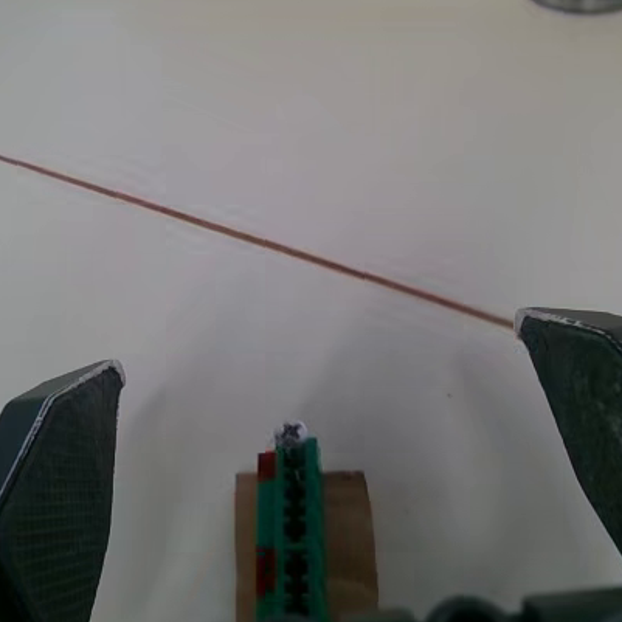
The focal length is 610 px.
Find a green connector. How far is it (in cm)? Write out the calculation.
Location: (298, 545)
Edges: (256, 522), (323, 523)
Apparent span = √((323 − 256)² + (523 − 522)²) = 67 px
Actual span ≈ 1.1 cm
Distance from the camera = focal length × actual span / apparent span = 610 × 1.1 / 67 = 10.0 cm
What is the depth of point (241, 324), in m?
0.15
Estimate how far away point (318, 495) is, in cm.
10.2
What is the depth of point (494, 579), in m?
0.11
